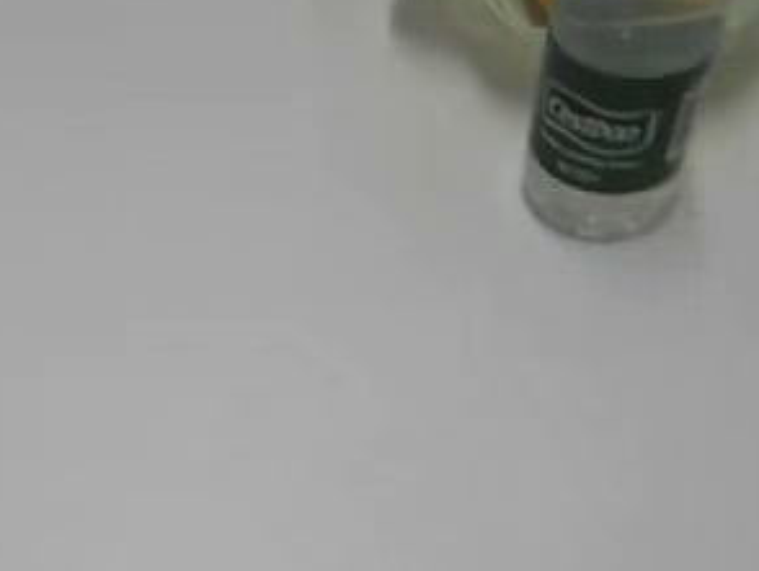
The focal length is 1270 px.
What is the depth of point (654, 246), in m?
0.480
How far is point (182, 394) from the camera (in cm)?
44.4
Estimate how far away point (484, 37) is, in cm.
56.1
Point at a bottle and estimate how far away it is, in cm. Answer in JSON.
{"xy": [633, 42], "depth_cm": 41.5}
